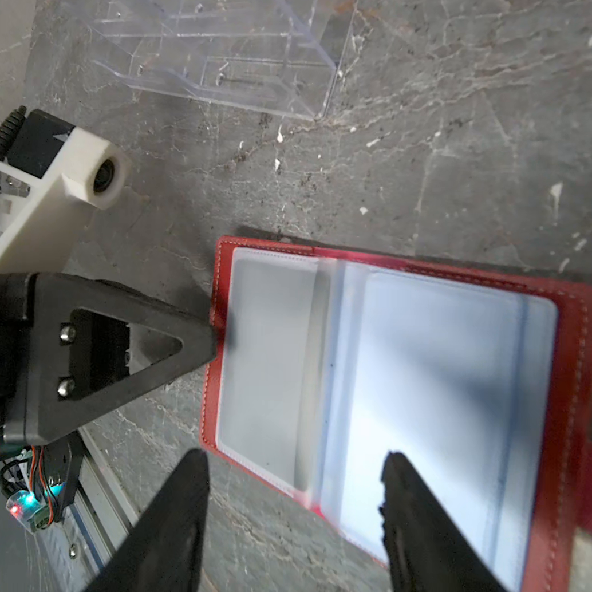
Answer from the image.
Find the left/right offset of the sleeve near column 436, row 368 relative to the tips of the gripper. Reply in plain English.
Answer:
Taken left-right from the claw, the sleeve near column 436, row 368 is located 4.8 cm to the right.
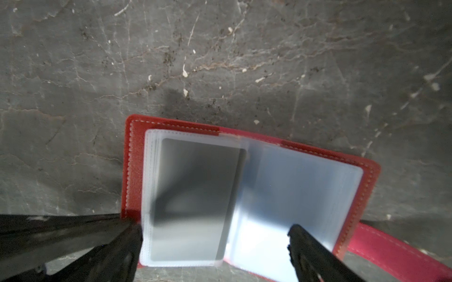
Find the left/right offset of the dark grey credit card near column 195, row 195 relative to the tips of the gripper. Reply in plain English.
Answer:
Taken left-right from the claw, the dark grey credit card near column 195, row 195 is located 1.2 cm to the left.
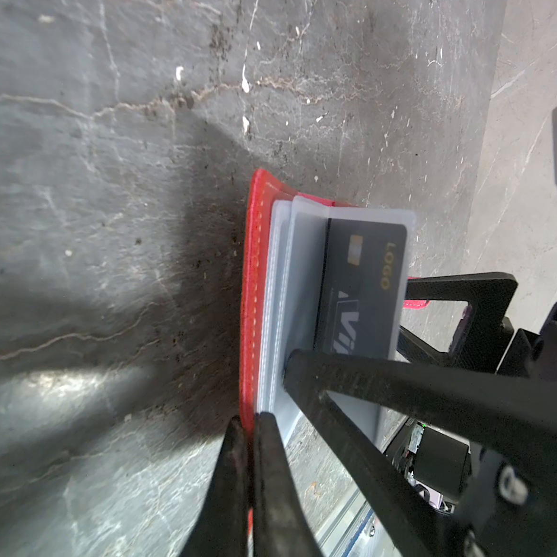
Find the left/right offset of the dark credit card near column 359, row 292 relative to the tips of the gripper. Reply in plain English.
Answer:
Taken left-right from the claw, the dark credit card near column 359, row 292 is located 4.5 cm to the right.
